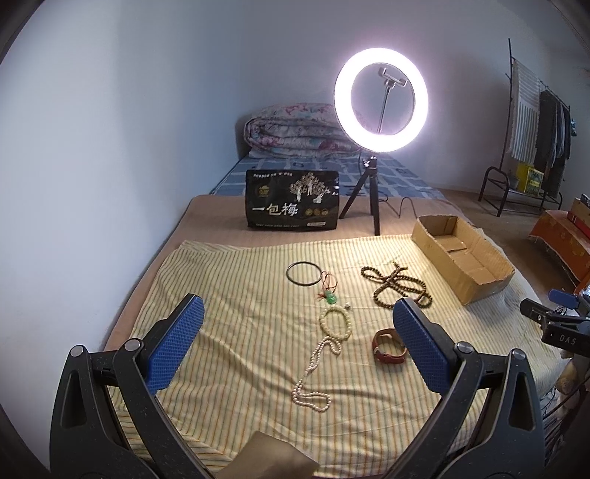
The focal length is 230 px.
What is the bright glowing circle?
It is a ring light on a stand.
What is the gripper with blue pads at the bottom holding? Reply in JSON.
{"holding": null}
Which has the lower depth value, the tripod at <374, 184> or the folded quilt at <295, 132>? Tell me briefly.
The tripod is closest.
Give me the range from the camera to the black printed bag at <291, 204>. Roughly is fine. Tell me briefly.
I'd estimate 0.56 metres.
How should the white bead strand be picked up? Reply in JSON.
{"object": "white bead strand", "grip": "gentle pinch", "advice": "lift slowly and avoid pulling the string tight"}
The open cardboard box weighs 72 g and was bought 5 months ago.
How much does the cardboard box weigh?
The cardboard box weighs 72 g.
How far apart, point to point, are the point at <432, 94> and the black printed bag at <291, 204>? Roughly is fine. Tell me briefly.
1.85 metres or so.
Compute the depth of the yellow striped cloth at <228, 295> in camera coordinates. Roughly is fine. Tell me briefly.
Close to 0.40 metres.
